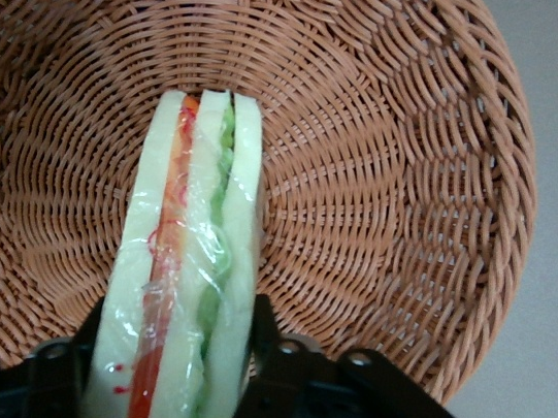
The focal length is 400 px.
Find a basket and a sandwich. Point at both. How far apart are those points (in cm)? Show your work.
Basket: pixel (45, 38), depth ≈ 20.0 cm
Sandwich: pixel (169, 363), depth ≈ 12.5 cm
Offset across the image ≈ 14.9 cm
Depth offset = 20.0 - 12.5 = 7.5 cm
Distance = sqrt(offset across the image^2 + depth offset^2) = sqrt(14.9^2 + 7.5^2) = 16.7 cm
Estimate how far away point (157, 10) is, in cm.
20.0
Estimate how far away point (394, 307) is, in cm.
20.5
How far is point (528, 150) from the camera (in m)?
0.16
